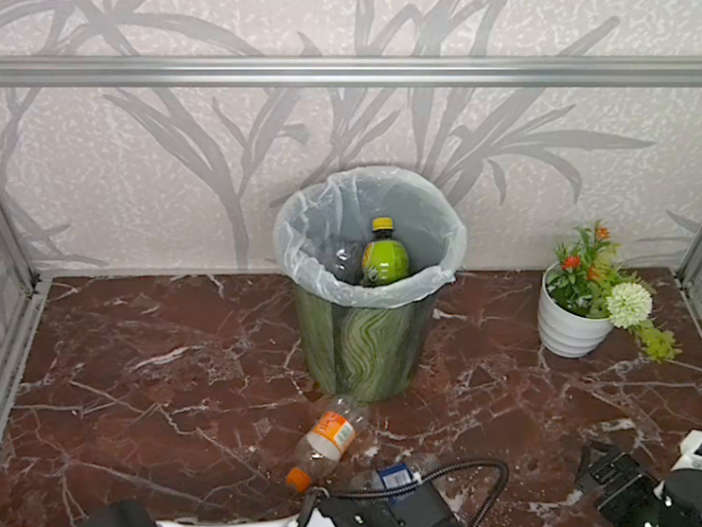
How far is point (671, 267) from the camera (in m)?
1.254
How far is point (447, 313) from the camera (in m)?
1.175
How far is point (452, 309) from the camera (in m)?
1.183
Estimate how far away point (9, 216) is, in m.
1.155
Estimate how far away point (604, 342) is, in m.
1.094
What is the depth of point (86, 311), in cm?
118.3
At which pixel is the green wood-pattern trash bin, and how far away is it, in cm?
(361, 356), 96.2 cm
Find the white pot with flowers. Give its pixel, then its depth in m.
(587, 291), 1.029 m
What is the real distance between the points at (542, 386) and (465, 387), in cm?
12.1
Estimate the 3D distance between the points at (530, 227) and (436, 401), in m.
0.373
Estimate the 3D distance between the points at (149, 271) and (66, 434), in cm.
35.9
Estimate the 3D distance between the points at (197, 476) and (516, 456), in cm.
45.7
